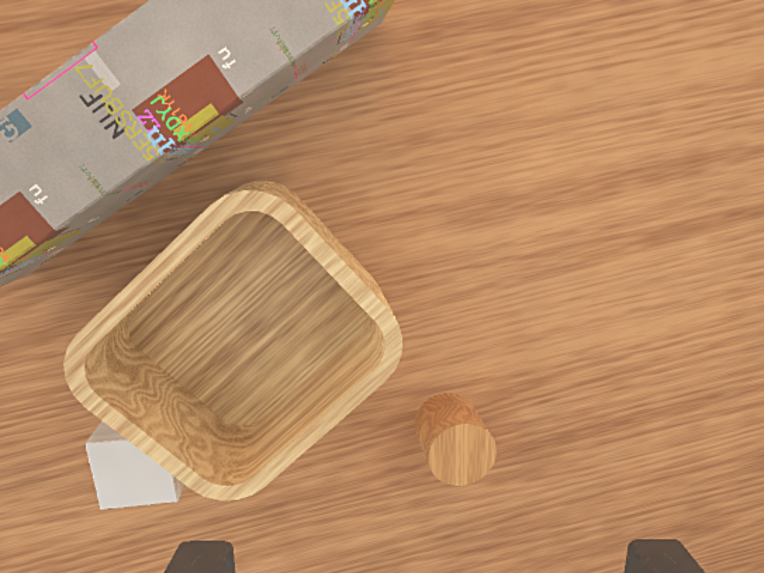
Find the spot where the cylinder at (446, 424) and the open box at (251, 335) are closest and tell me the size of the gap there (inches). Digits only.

2.2

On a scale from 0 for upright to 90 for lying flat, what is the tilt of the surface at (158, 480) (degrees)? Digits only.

90

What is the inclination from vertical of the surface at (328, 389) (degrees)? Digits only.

0

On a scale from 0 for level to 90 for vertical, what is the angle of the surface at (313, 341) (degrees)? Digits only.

0

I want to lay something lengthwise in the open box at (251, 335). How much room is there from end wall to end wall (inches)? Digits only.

4.3

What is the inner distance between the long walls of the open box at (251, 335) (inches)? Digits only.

3.6

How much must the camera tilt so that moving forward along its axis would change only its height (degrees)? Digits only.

15

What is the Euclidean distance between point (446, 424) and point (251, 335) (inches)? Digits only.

4.7

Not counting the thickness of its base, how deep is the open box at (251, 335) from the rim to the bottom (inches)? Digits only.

2.5

